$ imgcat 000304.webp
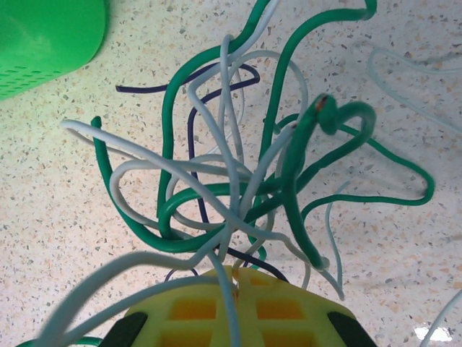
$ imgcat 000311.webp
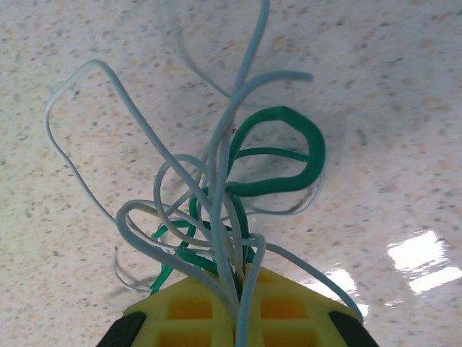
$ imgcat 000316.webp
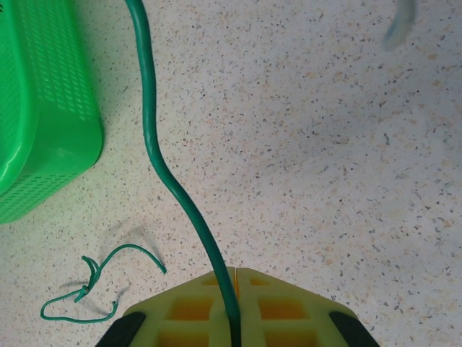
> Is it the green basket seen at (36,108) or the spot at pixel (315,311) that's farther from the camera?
green basket seen at (36,108)
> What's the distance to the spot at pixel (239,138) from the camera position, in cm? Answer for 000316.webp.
23.1
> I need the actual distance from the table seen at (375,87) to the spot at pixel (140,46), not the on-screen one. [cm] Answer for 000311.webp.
11.5
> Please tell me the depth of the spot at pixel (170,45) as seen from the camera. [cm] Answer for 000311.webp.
14.0
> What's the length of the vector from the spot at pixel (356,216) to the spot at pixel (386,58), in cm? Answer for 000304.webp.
8.1
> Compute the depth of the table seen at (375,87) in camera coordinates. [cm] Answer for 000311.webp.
11.9
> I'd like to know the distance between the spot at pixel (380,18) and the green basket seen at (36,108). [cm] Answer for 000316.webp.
25.5
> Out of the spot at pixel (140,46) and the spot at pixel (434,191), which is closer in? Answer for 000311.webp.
spot at pixel (434,191)
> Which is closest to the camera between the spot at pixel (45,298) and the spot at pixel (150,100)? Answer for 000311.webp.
spot at pixel (150,100)
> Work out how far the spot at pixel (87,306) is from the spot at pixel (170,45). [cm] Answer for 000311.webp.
16.6
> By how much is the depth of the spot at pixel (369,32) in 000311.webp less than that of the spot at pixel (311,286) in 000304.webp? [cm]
3.9
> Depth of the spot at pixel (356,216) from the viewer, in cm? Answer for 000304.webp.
14.7
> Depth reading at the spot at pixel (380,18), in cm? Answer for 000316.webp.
19.1
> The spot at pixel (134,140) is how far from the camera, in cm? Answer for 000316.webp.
28.5
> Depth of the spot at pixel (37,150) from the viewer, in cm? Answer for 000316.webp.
22.8
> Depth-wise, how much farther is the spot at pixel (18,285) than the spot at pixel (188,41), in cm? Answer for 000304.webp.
5.8
